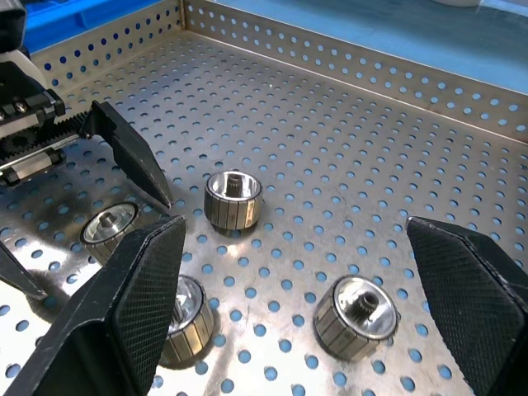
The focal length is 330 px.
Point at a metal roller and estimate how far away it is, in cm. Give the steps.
Pixel: (233, 191)
Opposite edges: (233, 171), (233, 229)
Span in the image = 229 - 171 = 58 px
Real span ≈ 3.7 cm
Depth = focal length * real span / span in the image = 330 * 3.7 / 58 = 21.1 cm
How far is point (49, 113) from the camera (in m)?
0.183
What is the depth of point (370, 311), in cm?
14.5
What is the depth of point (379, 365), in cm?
16.0
